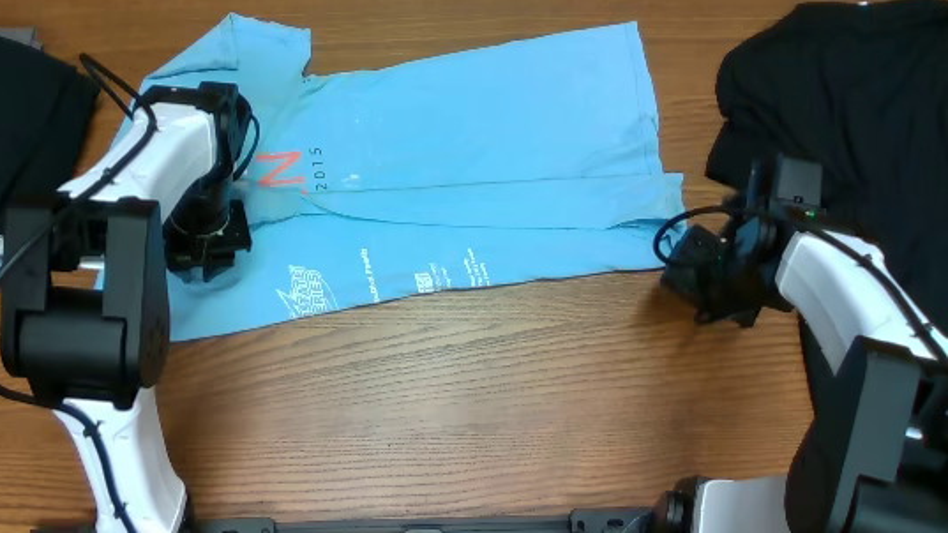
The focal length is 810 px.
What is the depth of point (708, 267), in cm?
78.8
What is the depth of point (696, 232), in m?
0.821
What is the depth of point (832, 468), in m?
0.455
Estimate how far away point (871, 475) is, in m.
0.440
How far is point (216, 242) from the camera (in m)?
0.832
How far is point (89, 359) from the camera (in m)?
0.507
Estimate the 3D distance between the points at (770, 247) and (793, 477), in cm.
21.4
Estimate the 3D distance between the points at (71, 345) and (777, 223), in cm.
54.1
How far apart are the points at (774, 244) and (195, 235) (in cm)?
52.8
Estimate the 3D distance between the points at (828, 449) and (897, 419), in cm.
4.1
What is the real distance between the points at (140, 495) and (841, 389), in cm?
48.8
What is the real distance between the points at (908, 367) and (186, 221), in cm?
60.1
